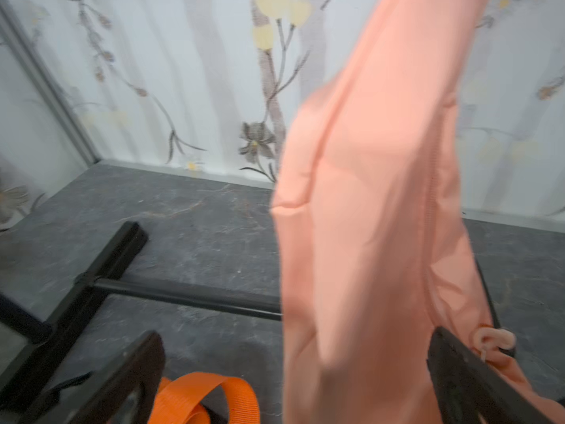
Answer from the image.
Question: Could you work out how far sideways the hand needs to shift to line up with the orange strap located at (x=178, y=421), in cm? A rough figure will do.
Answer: My estimate is 10 cm left.

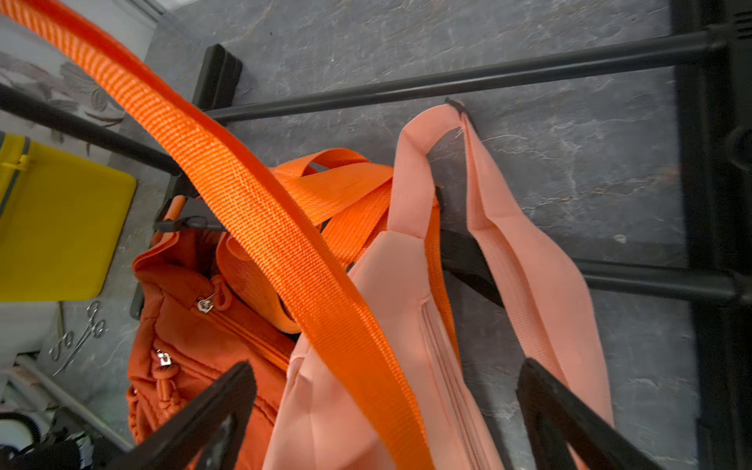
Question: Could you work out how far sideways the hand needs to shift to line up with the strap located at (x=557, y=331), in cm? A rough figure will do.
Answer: My estimate is 10 cm right.

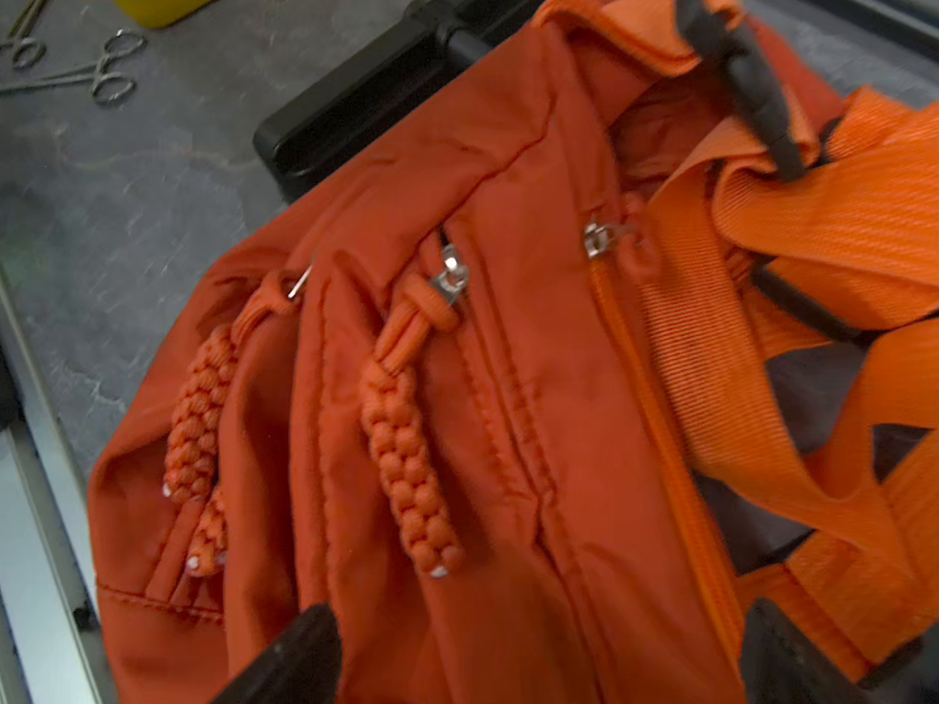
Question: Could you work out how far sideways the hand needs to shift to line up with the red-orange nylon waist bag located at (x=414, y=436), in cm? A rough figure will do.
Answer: My estimate is 3 cm left.

